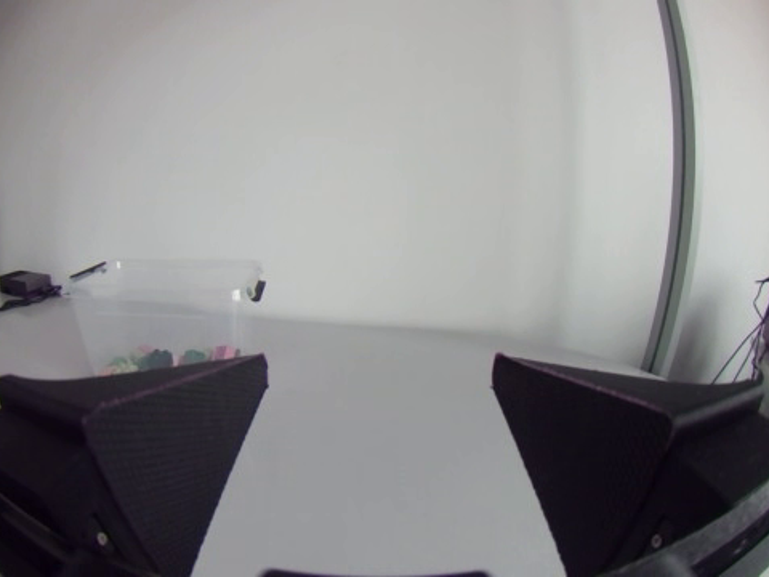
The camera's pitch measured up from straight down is 76 degrees.
